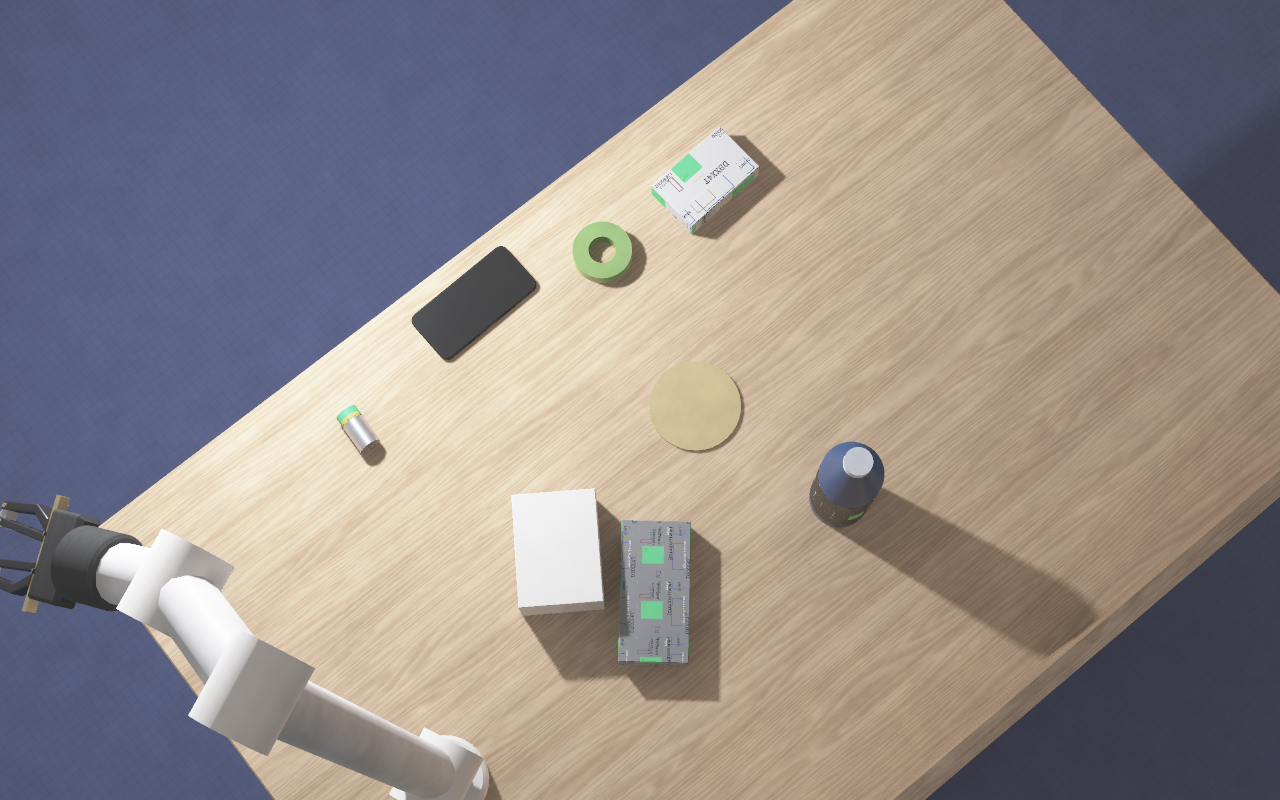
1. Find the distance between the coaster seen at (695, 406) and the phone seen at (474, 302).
0.28 m
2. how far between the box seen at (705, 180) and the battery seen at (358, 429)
0.49 m
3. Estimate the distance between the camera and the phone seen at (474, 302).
2.11 m
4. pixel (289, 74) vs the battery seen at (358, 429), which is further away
Pixel (289, 74)
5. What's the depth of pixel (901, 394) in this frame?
2.09 m
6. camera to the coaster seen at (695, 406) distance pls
2.09 m
